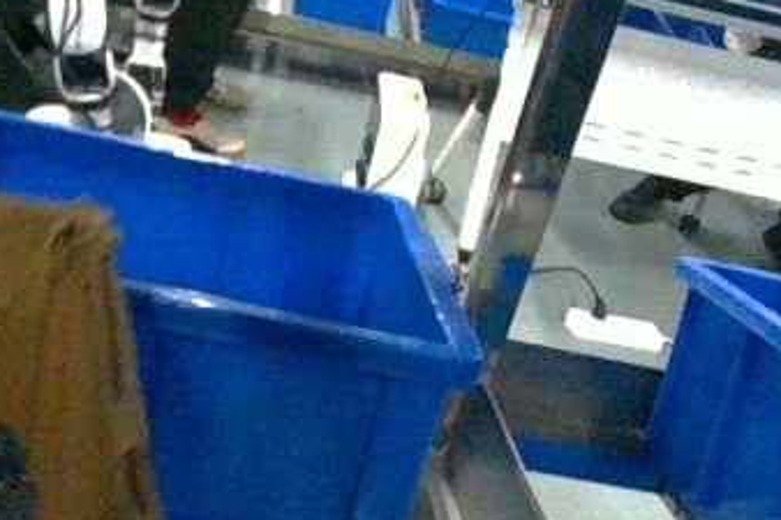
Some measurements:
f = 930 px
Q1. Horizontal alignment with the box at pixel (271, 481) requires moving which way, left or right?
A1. Left.

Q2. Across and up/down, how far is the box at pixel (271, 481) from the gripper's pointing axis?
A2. Left 0.04 m / down 0.25 m.

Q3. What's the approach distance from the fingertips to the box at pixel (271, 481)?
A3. Roughly 0.26 m.

